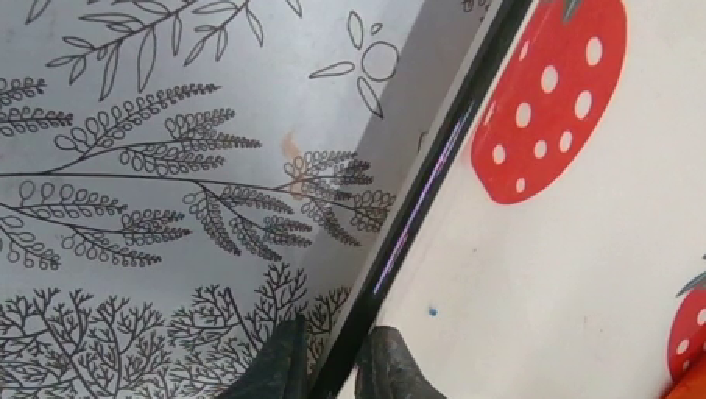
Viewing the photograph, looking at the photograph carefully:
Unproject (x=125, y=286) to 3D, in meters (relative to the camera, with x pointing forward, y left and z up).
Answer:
(0.127, 0.044, -0.017)

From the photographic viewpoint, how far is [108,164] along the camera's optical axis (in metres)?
0.12

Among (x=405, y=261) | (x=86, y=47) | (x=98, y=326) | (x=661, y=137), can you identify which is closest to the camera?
(x=86, y=47)

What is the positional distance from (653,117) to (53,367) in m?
0.15

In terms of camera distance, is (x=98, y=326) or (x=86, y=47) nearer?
(x=86, y=47)

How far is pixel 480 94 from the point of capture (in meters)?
0.14

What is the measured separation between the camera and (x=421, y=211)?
14.9cm

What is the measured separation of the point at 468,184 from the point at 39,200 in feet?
0.29

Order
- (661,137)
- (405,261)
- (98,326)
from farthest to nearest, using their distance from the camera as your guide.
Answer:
(661,137) → (405,261) → (98,326)

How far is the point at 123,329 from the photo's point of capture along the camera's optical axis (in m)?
0.13

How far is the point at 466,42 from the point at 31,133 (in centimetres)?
8.4

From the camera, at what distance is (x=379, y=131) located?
13.9 centimetres

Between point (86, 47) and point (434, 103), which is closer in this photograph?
point (86, 47)

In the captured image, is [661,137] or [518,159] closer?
[518,159]

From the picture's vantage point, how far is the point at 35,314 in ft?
0.40

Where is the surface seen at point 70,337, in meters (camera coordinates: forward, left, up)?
(0.127, 0.054, -0.027)

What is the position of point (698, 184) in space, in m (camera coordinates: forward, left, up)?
(0.195, -0.101, 0.004)

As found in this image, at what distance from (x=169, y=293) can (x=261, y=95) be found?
43 millimetres

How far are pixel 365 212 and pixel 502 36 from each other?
0.153 feet

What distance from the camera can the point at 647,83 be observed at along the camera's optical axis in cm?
16.8

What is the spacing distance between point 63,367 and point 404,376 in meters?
0.07

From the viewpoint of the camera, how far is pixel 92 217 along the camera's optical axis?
0.391 ft

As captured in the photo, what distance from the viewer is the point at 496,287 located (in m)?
0.17
